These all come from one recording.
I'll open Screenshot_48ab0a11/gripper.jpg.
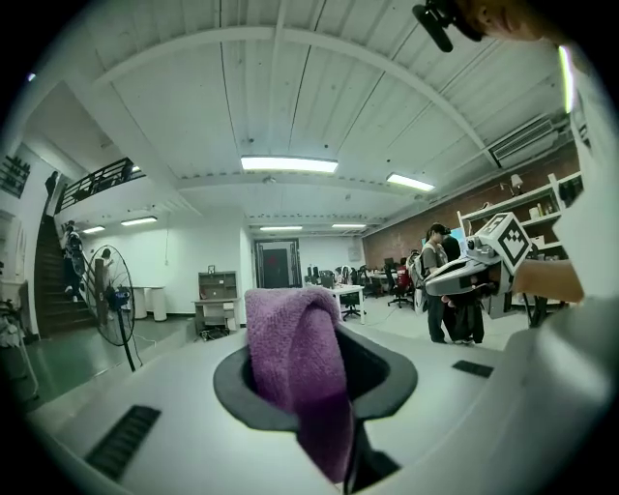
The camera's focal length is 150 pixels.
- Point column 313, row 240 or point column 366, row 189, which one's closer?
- point column 366, row 189
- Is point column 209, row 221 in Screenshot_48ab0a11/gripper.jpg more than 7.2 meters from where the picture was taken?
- no
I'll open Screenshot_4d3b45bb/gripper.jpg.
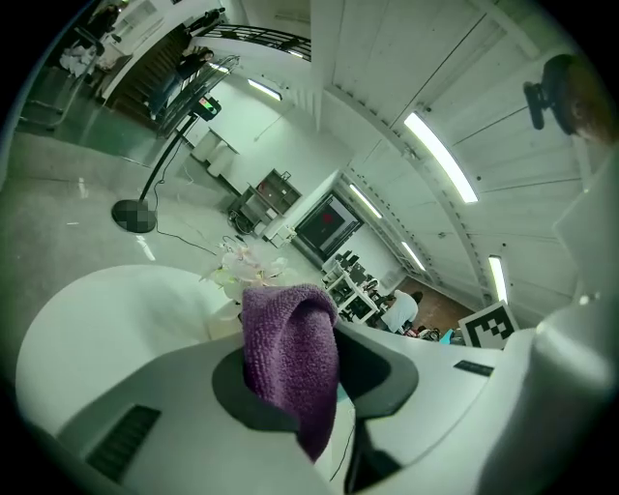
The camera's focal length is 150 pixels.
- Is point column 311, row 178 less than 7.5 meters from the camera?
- yes
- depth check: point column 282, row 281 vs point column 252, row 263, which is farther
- point column 282, row 281
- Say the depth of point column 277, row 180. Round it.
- 2.9 meters
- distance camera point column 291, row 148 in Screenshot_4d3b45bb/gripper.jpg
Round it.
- 2.9 meters
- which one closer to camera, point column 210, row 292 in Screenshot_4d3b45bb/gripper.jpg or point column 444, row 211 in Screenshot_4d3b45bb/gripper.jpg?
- point column 210, row 292 in Screenshot_4d3b45bb/gripper.jpg
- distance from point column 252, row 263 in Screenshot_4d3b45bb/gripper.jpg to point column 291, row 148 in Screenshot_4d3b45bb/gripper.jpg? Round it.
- 3.6 meters
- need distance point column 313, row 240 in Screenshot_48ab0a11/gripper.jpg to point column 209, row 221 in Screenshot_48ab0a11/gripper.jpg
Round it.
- 3.5 meters
